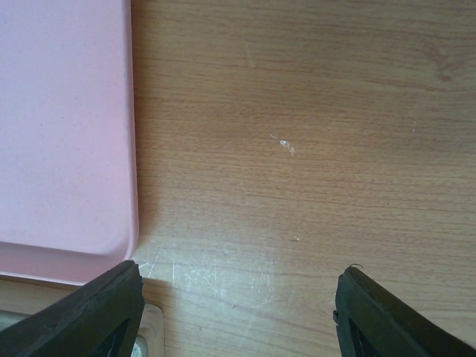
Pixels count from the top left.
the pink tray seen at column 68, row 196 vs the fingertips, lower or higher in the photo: Higher.
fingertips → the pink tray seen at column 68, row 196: 109 mm.
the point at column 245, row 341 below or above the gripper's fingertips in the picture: Below.
